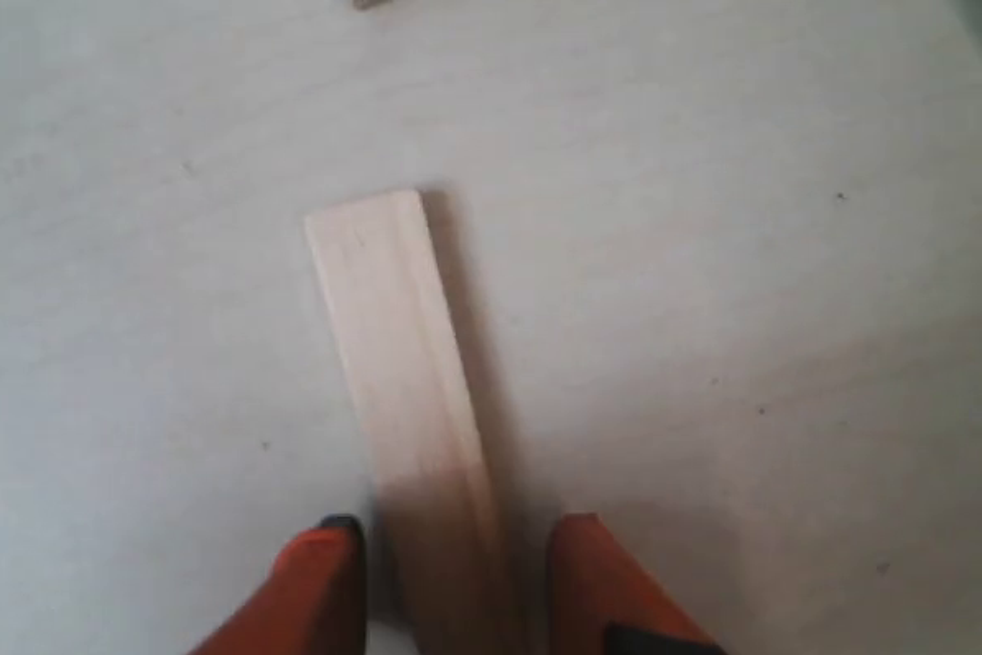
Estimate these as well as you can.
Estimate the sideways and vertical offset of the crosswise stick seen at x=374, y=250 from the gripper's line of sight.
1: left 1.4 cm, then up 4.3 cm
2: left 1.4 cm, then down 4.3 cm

1

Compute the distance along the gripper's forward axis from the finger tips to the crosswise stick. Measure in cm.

2.3 cm

